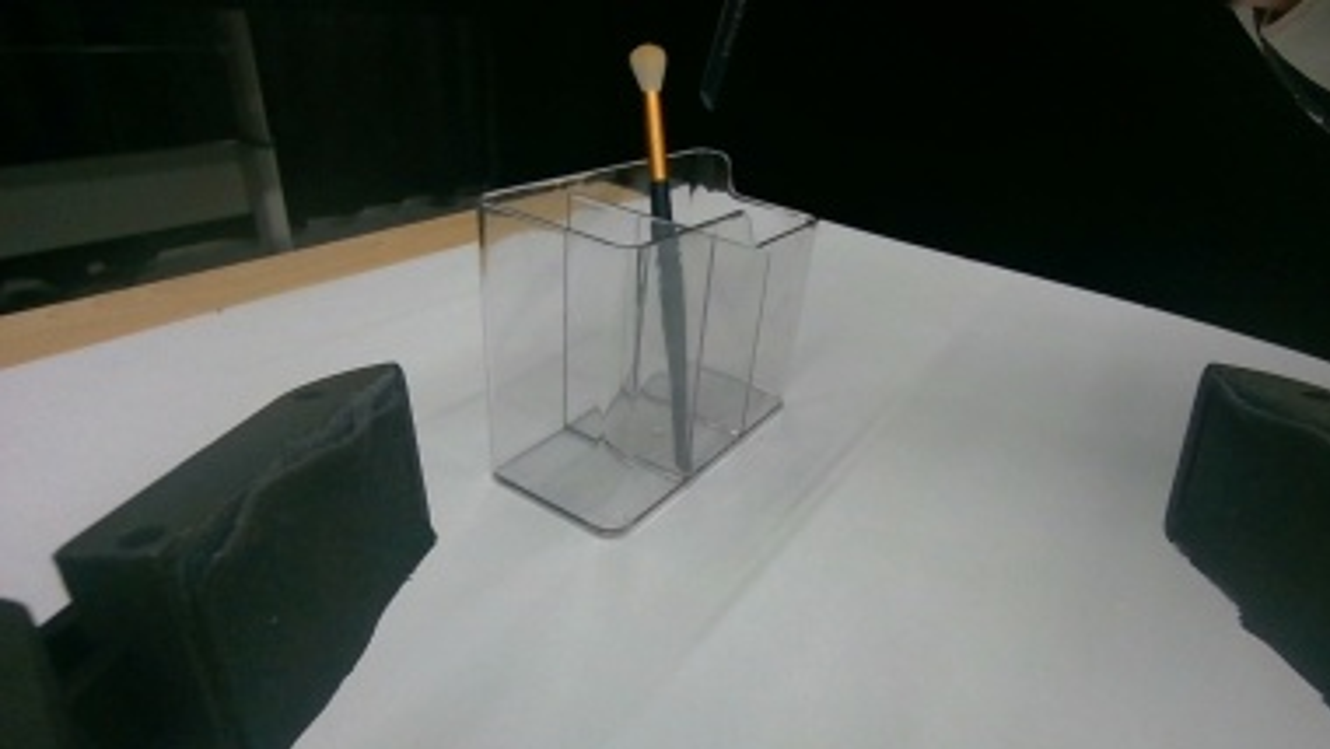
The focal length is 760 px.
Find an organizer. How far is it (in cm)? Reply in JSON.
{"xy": [638, 351], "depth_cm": 22.8}
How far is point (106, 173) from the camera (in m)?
1.44
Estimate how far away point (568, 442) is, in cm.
25.4
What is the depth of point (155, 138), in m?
1.65
